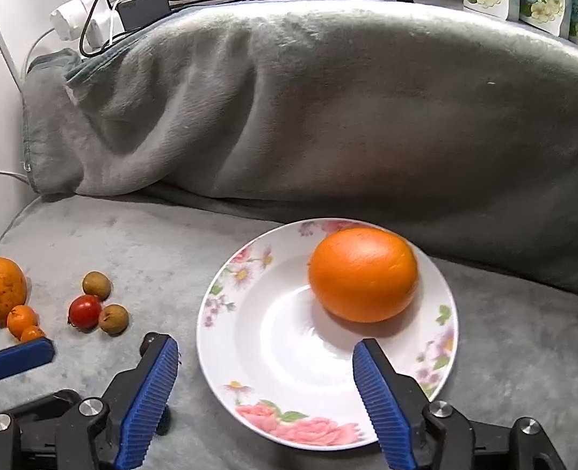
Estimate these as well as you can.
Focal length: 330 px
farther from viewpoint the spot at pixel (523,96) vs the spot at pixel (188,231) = spot at pixel (188,231)
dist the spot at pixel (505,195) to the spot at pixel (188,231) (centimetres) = 29.3
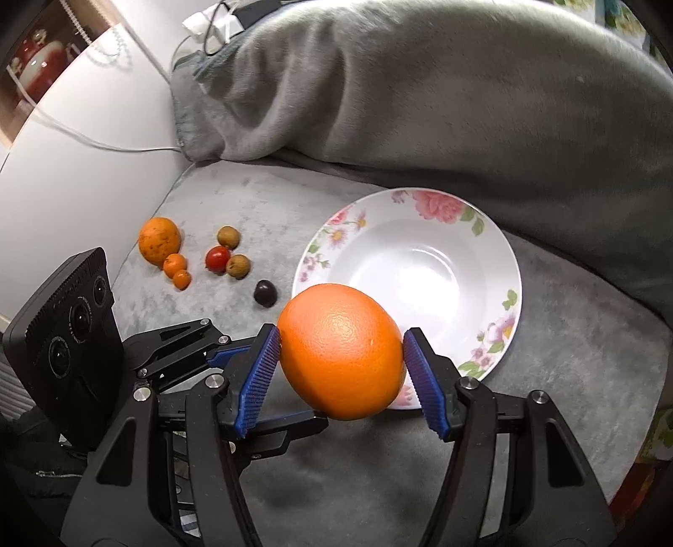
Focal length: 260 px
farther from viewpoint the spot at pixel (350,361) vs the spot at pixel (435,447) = spot at pixel (435,447)
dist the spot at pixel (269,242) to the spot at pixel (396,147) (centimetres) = 17.1
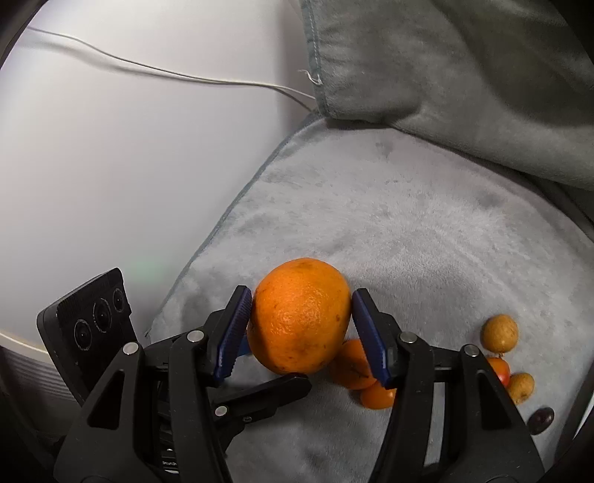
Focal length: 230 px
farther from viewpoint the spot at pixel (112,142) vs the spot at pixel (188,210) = spot at pixel (188,210)
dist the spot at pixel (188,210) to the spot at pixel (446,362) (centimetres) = 27.6
